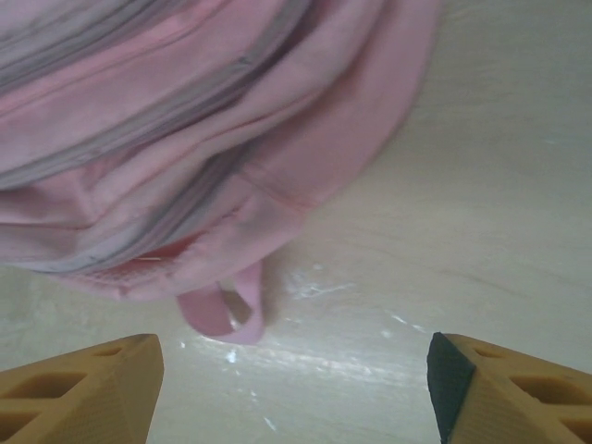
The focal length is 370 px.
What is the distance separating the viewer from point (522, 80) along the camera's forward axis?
0.160 meters

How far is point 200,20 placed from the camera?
0.408ft

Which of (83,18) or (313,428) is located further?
(313,428)

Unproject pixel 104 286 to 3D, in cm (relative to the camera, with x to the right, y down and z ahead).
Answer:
(-8.3, 2.9, 15.9)

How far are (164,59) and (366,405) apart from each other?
18.8cm

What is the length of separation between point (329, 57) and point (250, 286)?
0.121 m

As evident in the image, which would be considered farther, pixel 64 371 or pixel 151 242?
pixel 151 242

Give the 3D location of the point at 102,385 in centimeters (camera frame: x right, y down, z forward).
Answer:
(-3.6, 3.1, 6.7)

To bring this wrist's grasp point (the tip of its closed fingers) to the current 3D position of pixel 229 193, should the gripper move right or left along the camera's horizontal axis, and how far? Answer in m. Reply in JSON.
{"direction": "left", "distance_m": 0.026}

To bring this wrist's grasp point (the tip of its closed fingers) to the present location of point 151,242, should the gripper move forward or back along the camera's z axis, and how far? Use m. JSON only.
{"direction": "forward", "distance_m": 0.054}

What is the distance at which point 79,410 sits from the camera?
0.198ft

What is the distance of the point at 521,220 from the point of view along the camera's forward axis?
0.542 ft

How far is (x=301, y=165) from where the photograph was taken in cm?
14.6

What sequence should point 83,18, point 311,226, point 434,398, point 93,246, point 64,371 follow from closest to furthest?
point 64,371 → point 434,398 → point 83,18 → point 93,246 → point 311,226

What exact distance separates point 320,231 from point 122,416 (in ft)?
0.425

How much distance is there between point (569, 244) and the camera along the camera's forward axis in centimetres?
16.1

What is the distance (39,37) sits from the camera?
0.131 metres

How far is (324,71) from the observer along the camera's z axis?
0.414ft

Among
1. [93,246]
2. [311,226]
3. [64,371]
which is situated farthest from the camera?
[311,226]

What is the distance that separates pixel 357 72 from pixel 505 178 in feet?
0.281

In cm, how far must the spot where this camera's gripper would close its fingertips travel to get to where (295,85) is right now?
8.7

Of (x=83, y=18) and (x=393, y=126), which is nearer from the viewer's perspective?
(x=83, y=18)

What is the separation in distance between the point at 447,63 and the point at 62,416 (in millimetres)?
185

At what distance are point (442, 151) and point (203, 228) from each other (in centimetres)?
11.5

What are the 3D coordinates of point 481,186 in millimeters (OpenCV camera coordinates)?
(87, -15, 168)

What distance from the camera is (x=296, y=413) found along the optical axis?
0.666 feet

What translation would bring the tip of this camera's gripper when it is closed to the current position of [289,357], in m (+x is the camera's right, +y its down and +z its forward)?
(-0.003, 0.042, 0.107)
